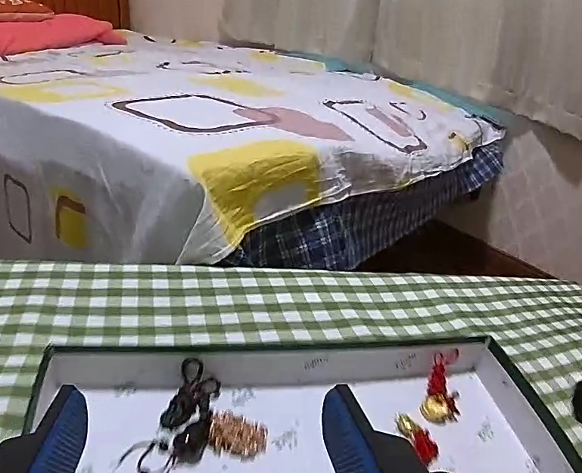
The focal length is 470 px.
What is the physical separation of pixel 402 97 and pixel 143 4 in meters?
1.827

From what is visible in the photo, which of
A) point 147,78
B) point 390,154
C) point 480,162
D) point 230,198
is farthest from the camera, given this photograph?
point 480,162

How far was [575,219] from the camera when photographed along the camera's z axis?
4.964 ft

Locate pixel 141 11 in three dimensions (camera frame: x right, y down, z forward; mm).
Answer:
(-824, -1360, 2449)

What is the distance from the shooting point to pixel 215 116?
0.696 meters

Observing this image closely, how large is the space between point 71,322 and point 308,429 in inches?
8.50

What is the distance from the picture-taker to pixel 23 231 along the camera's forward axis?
0.703 m

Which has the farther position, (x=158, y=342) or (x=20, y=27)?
(x=20, y=27)

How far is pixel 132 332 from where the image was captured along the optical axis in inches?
14.12

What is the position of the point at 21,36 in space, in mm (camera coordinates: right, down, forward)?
(-1080, -878, 1595)

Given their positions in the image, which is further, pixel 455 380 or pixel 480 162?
pixel 480 162

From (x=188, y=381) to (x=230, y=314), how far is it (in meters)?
0.122

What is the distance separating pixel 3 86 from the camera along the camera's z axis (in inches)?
32.20

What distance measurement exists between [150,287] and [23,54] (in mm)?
1630

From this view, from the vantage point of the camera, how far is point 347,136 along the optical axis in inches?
31.66

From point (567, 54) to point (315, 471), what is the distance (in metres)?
1.608

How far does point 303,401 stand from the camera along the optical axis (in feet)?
0.987

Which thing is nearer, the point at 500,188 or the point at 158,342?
the point at 158,342

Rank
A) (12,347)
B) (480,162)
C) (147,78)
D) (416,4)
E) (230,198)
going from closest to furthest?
(12,347), (230,198), (147,78), (480,162), (416,4)

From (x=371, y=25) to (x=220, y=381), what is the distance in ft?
5.791

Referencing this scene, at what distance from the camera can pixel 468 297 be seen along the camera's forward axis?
1.671 feet

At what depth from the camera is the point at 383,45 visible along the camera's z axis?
173.0 centimetres

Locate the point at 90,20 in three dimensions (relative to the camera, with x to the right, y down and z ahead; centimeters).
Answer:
(-90.5, -106.0, 191.5)
